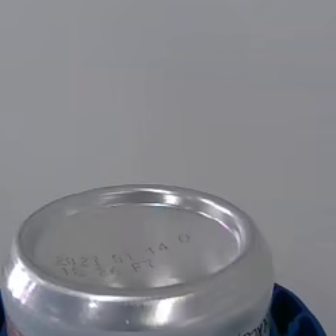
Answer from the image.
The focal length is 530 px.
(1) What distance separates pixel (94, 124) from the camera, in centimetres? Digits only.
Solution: 29.2
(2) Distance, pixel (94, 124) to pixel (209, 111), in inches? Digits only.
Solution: 2.8
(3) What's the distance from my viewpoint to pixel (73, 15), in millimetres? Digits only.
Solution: 268
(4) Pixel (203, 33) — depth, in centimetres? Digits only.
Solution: 24.0
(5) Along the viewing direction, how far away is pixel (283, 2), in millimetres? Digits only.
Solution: 219
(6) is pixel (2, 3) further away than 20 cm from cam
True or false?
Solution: True.
